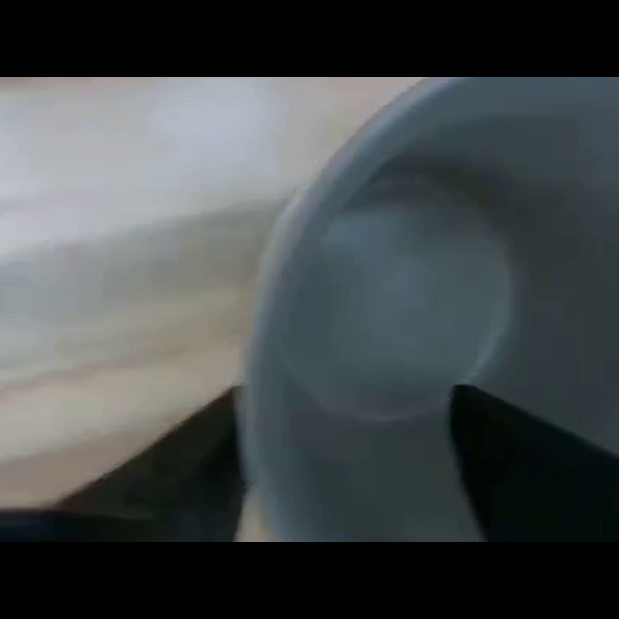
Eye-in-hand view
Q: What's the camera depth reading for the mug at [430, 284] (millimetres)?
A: The mug at [430, 284] sits about 136 mm away.
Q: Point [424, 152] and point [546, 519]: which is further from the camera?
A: Point [424, 152], by depth.
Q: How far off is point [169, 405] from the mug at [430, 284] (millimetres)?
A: approx 98 mm
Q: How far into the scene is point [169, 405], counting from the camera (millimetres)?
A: Estimated at 175 mm.
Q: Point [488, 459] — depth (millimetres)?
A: Somewhere near 88 mm.
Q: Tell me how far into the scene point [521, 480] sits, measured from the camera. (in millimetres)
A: Around 77 mm.
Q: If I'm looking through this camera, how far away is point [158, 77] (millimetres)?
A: Estimated at 155 mm.
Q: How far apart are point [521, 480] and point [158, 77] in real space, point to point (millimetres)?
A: The distance is about 147 mm.
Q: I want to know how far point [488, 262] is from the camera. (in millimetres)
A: 136 mm.
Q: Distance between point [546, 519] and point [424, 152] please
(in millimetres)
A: Approximately 80 mm.
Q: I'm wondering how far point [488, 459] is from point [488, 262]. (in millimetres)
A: 64 mm or so.
